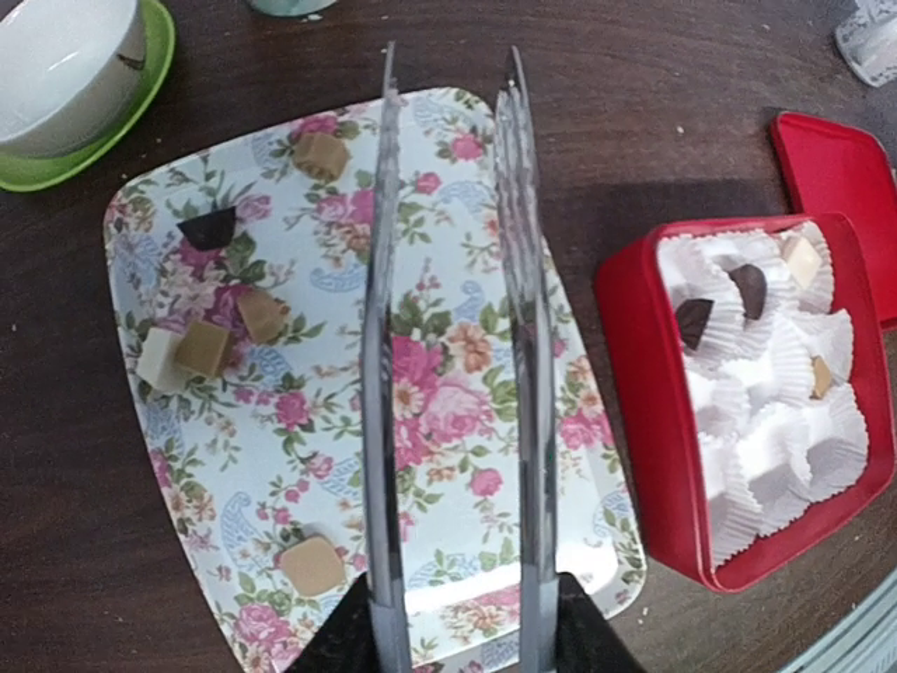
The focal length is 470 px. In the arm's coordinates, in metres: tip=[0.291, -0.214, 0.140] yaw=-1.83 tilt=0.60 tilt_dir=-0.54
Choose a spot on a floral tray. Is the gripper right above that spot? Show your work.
Floral tray: at (257, 449)
Going straight down, the gripper lands at: (415, 501)
Error right in the picture ≈ -0.076 m
Error up in the picture ≈ 0.023 m
Picture right, in the arm's axes = (cos(yaw), sin(yaw)) = (cos(-1.83), sin(-1.83)) = (-0.256, -0.967)
Picture up, in the arm's axes = (-sin(yaw), cos(yaw)) = (0.967, -0.256)
Move = error right × picture right + error up × picture up = -0.076 × (-0.256, -0.967) + 0.023 × (0.967, -0.256) = (0.042, 0.068) m
Goal = tip + move = (0.291, -0.214) + (0.042, 0.068) = (0.333, -0.146) m
Distance to move = √(0.042² + 0.068²) = 0.080 m
Lined up (within 0.02 m)? 0.080 ≥ 0.02, so no
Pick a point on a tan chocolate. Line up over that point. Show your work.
Tan chocolate: at (313, 567)
Going straight down, the gripper lands at: (415, 501)
Error right in the picture ≈ -0.049 m
Error up in the picture ≈ -0.031 m
Picture right, in the arm's axes = (cos(yaw), sin(yaw)) = (cos(-1.83), sin(-1.83)) = (-0.256, -0.967)
Picture up, in the arm's axes = (-sin(yaw), cos(yaw)) = (0.967, -0.256)
Move = error right × picture right + error up × picture up = -0.049 × (-0.256, -0.967) + (-0.031) × (0.967, -0.256) = (-0.017, 0.055) m
Goal = tip + move = (0.291, -0.214) + (-0.017, 0.055) = (0.274, -0.159) m
Distance to move = √((-0.017)² + 0.055²) = 0.058 m
Lined up to begin with (within 0.02 m)? 0.058 ≥ 0.02, so no
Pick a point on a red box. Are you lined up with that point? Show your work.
Red box: at (634, 302)
Going straight down, the gripper lands at: (415, 501)
Error right in the picture ≈ 0.098 m
Error up in the picture ≈ 0.093 m
Picture right, in the arm's axes = (cos(yaw), sin(yaw)) = (cos(-1.83), sin(-1.83)) = (-0.256, -0.967)
Picture up, in the arm's axes = (-sin(yaw), cos(yaw)) = (0.967, -0.256)
Move = error right × picture right + error up × picture up = 0.098 × (-0.256, -0.967) + 0.093 × (0.967, -0.256) = (0.065, -0.119) m
Goal = tip + move = (0.291, -0.214) + (0.065, -0.119) = (0.356, -0.333) m
Distance to move = √(0.065² + (-0.119)²) = 0.136 m
Lined up (within 0.02 m)? 0.136 ≥ 0.02, so no
